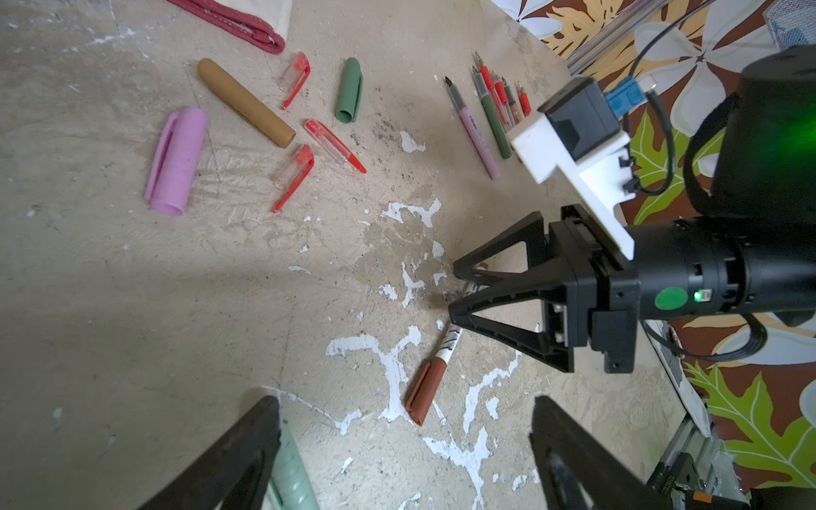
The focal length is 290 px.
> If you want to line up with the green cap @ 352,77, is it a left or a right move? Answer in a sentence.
The green cap @ 352,77 lies to the gripper's left.
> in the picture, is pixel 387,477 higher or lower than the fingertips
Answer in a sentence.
In the picture, pixel 387,477 appears lower than the fingertips.
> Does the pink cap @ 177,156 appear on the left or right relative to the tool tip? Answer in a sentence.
To center on the pink cap @ 177,156, the arm must translate left.
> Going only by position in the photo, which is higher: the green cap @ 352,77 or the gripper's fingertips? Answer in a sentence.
In the photo, the green cap @ 352,77 appears higher than the gripper's fingertips.
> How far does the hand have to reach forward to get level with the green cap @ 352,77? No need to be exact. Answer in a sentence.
Moving straight along its axis, the tool tip reaches the level of the green cap @ 352,77 after 20 centimeters.
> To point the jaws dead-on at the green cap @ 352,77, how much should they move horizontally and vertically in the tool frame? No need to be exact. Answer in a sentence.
The alignment correction needed for the green cap @ 352,77 in the gripper frame is 4 centimeters left and 10 centimeters up.
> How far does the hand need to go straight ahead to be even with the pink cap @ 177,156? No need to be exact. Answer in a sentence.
Projected onto the approach axis, the distance from the fingertips to the pink cap @ 177,156 comes to 9 centimeters.
